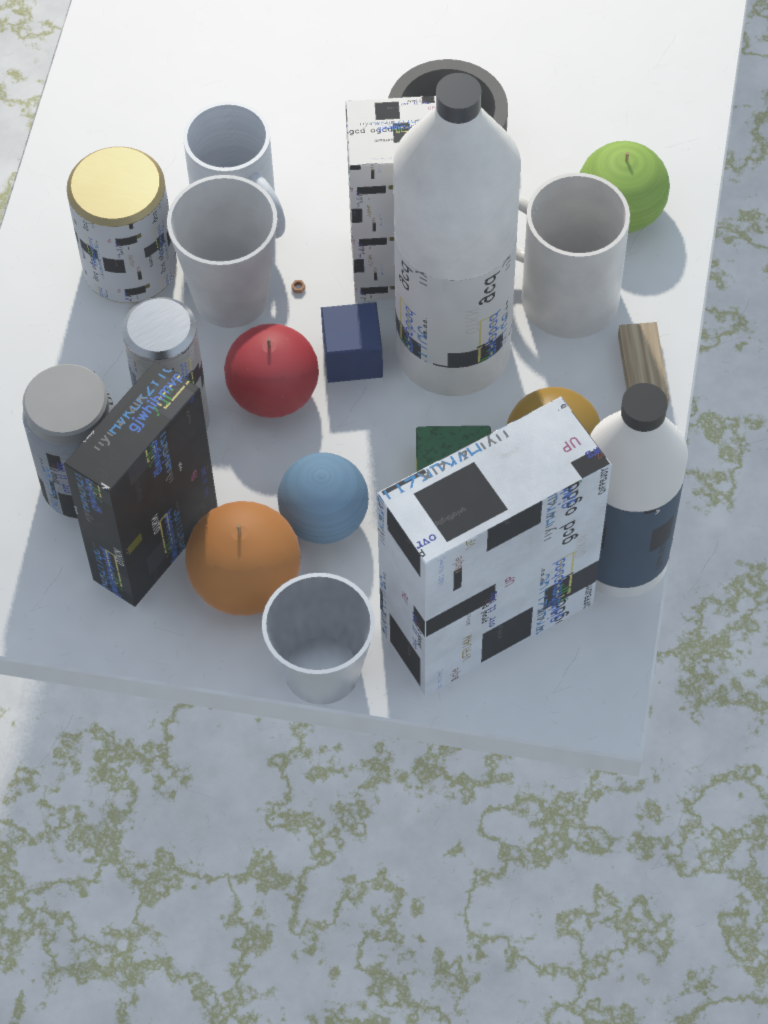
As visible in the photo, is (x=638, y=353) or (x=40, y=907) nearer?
(x=638, y=353)

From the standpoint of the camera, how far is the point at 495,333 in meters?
1.810

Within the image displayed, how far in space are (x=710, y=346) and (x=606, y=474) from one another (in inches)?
43.33

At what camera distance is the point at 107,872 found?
239.0cm

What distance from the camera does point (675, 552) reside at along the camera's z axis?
100.54 inches

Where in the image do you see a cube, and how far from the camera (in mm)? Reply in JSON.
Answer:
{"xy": [352, 342], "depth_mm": 1839}

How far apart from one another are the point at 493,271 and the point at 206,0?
47.3cm

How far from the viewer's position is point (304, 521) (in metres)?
1.758

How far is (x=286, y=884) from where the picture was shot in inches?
93.75

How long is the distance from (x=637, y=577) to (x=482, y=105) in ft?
1.473

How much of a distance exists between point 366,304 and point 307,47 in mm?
293

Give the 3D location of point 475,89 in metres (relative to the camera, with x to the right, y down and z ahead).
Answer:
(0.060, -0.279, 1.615)

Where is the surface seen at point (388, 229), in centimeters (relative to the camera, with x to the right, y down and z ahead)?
(0.3, -21.1, 182.7)

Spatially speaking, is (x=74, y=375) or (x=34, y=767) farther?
(x=34, y=767)

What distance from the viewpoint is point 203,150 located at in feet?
6.312

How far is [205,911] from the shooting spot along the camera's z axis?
2.369 m

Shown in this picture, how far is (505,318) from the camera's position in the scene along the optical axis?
180.9cm

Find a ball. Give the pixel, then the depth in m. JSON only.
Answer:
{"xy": [323, 497], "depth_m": 1.751}
